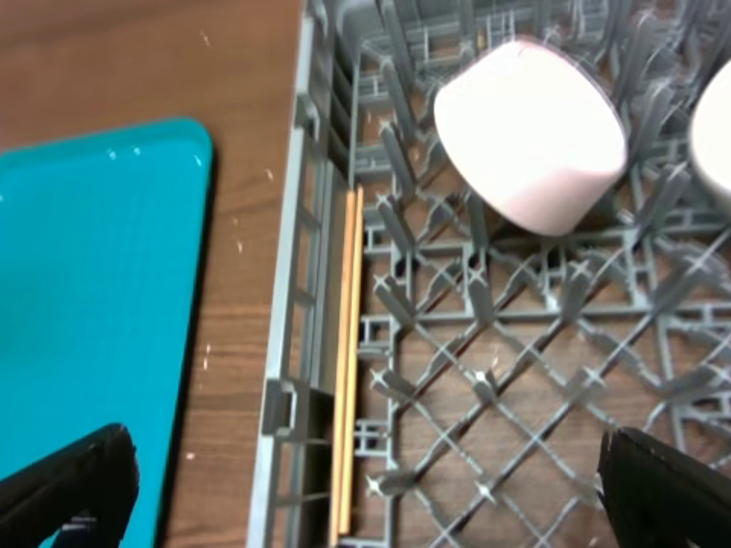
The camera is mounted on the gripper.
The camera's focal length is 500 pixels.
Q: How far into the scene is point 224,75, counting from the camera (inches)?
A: 20.0 inches from the camera.
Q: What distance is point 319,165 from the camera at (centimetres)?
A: 34.2 centimetres.
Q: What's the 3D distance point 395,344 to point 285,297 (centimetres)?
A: Straight line: 9.8 centimetres.
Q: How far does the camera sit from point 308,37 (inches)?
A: Approximately 13.7 inches.
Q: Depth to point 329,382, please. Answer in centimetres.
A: 31.9 centimetres, roughly.
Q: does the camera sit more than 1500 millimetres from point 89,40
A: No
